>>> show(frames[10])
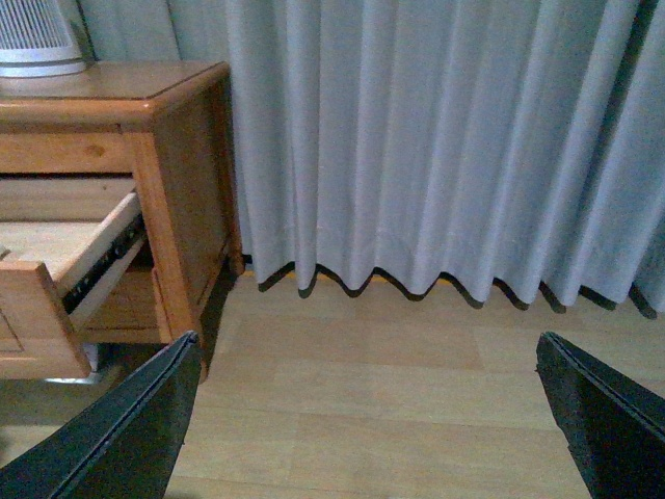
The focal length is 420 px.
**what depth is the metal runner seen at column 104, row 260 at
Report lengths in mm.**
501 mm

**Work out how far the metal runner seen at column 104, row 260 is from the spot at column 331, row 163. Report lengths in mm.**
484 mm

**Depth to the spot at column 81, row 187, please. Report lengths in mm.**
559 mm

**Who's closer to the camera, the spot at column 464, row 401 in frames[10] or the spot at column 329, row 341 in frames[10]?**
The spot at column 464, row 401 in frames[10]

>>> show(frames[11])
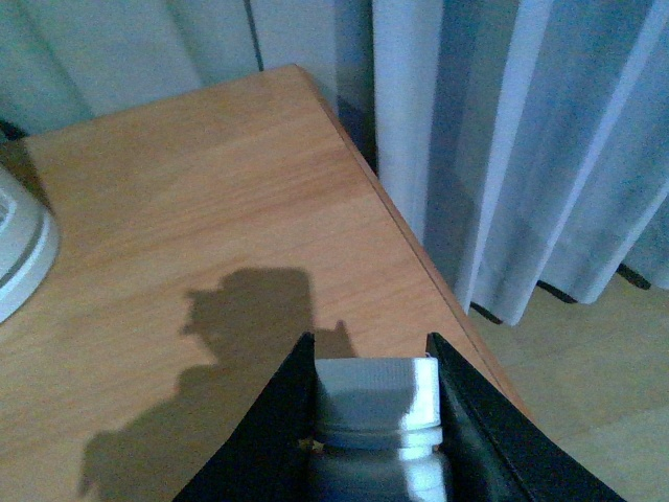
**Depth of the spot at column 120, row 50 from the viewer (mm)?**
338 mm

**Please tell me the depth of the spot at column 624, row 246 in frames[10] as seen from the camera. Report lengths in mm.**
869 mm

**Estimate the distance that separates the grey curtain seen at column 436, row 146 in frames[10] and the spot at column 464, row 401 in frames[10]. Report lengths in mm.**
472 mm

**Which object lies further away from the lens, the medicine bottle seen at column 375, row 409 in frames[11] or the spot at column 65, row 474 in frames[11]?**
The spot at column 65, row 474 in frames[11]

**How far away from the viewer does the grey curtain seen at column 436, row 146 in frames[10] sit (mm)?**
773 mm

